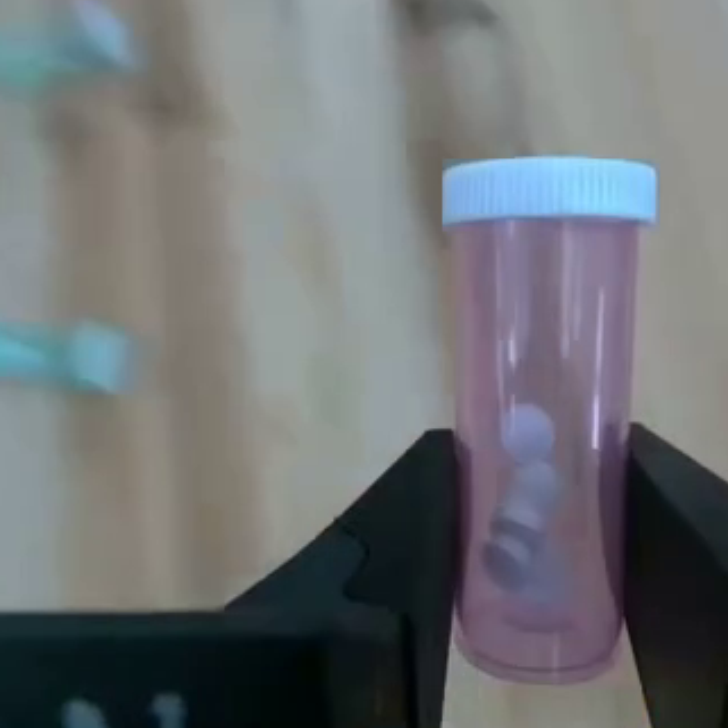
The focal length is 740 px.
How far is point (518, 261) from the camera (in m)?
0.09
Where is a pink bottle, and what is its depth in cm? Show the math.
Position in the image: (545, 216)
Endpoints: (551, 157), (551, 681)
Apparent size = 681 - 157 = 524 px
Actual size ≈ 6.4 cm
Distance = focal length · actual size / apparent size = 740 · 6.4 / 524 = 9.0 cm
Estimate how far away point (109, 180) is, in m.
0.35
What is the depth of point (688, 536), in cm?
7.2
